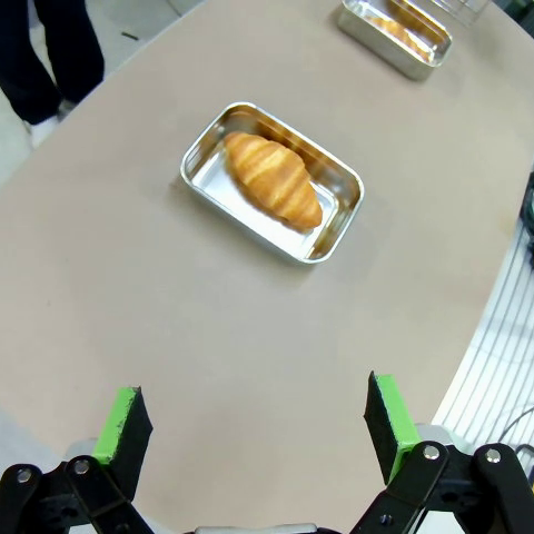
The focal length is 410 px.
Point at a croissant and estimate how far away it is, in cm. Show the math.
Location: (273, 179)
Edges: (224, 150), (319, 205)
Apparent span = √((319 - 224)² + (205 - 150)²) = 110 px
Real span ≈ 12.7 cm
Depth = focal length × real span / apparent span = 410 × 12.7 / 110 = 47.3 cm
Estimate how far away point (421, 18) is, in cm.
54.7
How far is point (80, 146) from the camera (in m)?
0.448
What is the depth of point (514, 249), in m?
0.702
